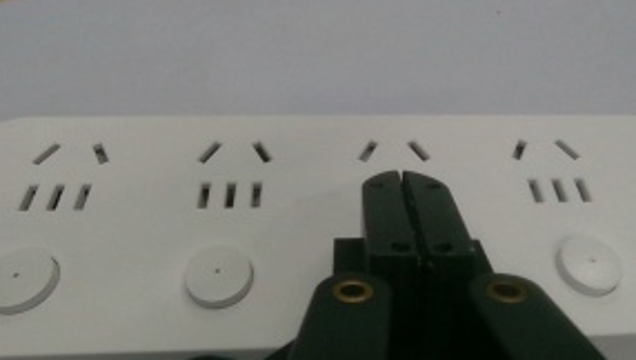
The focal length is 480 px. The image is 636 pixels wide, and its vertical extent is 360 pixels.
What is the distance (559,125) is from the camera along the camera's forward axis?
0.135m

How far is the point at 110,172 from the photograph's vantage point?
126 millimetres

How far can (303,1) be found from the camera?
0.767 ft

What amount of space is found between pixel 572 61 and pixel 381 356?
193mm

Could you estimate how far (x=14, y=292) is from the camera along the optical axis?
0.103 m

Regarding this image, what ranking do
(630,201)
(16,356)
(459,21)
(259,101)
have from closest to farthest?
(16,356) < (630,201) < (259,101) < (459,21)

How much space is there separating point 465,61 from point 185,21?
4.96 inches

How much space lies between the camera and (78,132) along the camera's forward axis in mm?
135

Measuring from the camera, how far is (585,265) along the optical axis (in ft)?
0.342

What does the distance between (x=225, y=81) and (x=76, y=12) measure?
0.086m

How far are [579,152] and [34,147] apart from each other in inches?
5.77

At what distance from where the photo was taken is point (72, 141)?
133mm

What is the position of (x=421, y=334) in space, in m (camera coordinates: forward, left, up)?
(0.080, -0.017, -0.026)

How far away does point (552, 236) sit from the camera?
0.366ft

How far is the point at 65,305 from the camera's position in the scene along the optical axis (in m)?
0.103

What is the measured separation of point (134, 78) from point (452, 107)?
127 mm

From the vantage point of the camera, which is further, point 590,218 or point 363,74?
point 363,74

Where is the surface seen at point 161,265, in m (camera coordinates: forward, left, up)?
(0.109, 0.034, -0.019)

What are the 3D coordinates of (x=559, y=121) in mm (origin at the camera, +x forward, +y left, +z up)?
(136, -70, 17)

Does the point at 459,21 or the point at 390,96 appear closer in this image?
the point at 390,96

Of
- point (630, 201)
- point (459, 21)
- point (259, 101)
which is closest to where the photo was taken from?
point (630, 201)

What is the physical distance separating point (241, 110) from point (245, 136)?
0.184ft

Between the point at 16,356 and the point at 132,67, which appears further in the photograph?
the point at 132,67
